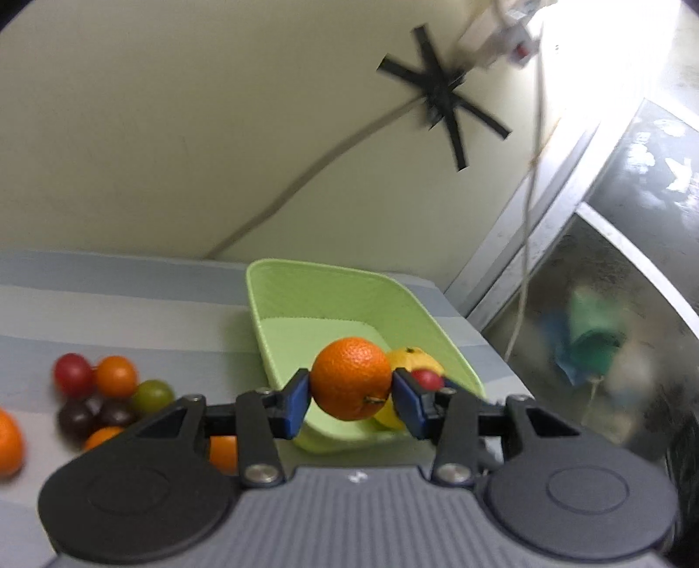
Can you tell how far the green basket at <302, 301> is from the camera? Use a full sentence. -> The green basket at <302, 301> lies at roughly 30.7 centimetres from the camera.
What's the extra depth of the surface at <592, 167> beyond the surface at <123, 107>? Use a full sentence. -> In this image, the surface at <592, 167> is behind the surface at <123, 107> by roughly 23.4 centimetres.
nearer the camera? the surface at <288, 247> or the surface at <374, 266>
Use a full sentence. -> From the camera's viewpoint, the closer of the surface at <288, 247> and the surface at <374, 266> is the surface at <288, 247>.
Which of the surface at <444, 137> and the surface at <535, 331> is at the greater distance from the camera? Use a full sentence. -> Between the surface at <444, 137> and the surface at <535, 331>, the greater distance from the camera belongs to the surface at <535, 331>.
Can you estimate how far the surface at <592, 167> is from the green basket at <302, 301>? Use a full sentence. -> Measured in 3D, the distance from the green basket at <302, 301> to the surface at <592, 167> is 52.0 centimetres.
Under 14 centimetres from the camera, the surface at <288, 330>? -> No.
